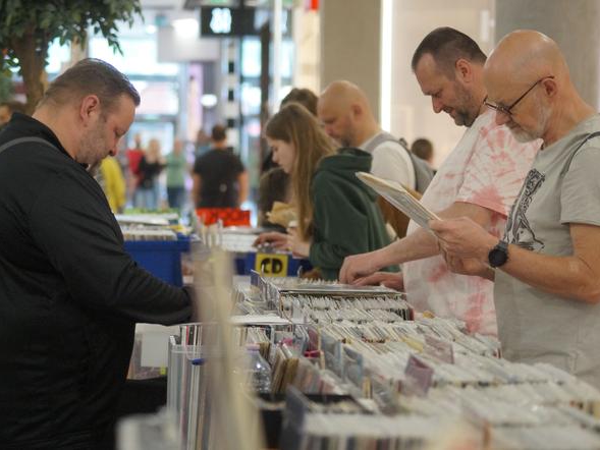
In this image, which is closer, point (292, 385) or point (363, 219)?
point (292, 385)

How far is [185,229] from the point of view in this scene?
11.1 m

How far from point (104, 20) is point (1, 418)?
6.12 metres

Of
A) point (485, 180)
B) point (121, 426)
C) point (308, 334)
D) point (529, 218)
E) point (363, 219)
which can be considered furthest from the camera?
point (363, 219)

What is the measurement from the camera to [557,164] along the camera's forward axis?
483cm

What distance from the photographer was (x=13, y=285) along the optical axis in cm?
513

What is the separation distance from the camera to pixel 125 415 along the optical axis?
262 inches

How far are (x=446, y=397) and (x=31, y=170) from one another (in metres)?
2.14

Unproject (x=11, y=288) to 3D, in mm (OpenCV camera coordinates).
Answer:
(-784, 173, 5121)

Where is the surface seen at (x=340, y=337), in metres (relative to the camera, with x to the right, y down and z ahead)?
(0.09, 0.25, 4.16)

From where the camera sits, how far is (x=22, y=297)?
202 inches

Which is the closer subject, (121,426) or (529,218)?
(121,426)

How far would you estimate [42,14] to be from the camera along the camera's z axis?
10426mm

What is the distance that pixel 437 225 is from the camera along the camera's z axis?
4.89m

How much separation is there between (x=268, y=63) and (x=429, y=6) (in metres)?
4.06

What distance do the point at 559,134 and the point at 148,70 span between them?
204 ft

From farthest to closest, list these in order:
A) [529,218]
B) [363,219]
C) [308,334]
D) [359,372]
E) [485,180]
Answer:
1. [363,219]
2. [485,180]
3. [529,218]
4. [308,334]
5. [359,372]

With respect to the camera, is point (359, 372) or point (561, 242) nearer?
point (359, 372)

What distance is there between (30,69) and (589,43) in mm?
3846

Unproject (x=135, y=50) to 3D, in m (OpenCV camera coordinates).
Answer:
(-5.55, -5.92, 63.77)

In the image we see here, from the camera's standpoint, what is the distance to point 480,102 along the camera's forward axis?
6.33 meters

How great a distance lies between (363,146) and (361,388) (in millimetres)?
5810

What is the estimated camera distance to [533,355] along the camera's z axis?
487 centimetres
